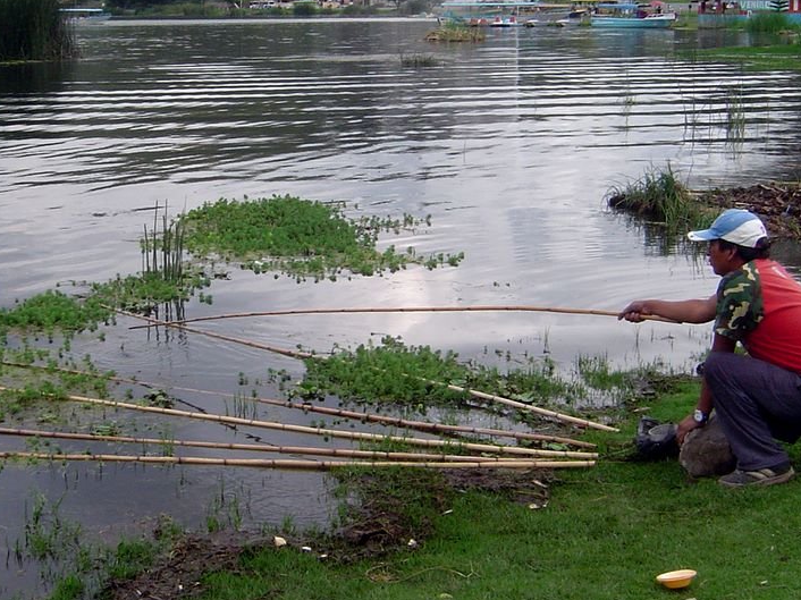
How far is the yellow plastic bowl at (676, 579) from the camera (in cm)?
578.1
